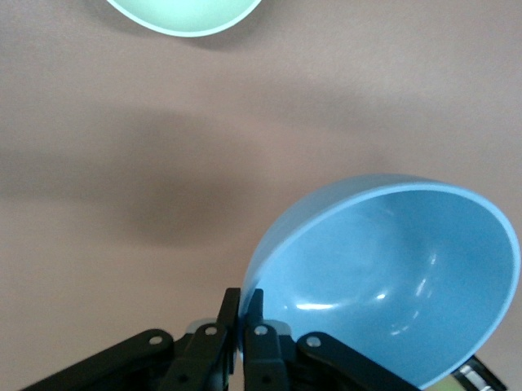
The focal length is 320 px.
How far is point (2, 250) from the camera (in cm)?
29.7
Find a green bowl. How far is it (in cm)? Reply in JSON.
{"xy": [180, 18], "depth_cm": 22.9}
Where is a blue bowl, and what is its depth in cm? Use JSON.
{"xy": [400, 265], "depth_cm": 19.1}
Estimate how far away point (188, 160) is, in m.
0.302
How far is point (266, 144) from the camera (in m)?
0.312
